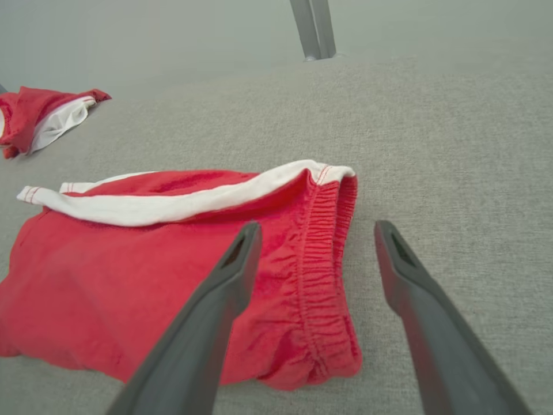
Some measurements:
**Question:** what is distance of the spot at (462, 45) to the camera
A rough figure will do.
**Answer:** 0.28 m

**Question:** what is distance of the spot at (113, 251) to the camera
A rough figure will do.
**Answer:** 0.21 m

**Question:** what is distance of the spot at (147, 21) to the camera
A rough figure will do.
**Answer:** 0.68 m

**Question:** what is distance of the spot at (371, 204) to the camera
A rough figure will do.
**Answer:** 0.19 m

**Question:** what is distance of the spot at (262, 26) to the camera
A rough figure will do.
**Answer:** 0.63 m

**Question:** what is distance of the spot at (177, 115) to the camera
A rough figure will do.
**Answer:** 0.36 m

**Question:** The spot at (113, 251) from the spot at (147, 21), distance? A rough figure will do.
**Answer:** 0.69 m

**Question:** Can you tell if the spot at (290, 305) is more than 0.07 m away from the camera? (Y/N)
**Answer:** Y

